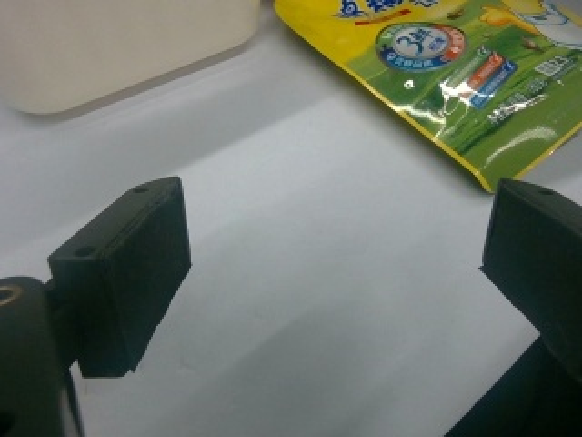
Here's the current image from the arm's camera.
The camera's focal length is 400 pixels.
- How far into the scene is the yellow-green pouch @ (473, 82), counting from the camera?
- around 16.7 cm
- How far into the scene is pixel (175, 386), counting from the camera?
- around 11.8 cm
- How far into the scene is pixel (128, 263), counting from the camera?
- around 7.6 cm
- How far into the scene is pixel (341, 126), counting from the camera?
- around 18.2 cm
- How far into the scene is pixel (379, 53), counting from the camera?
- around 18.9 cm
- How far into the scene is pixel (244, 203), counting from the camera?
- around 15.7 cm
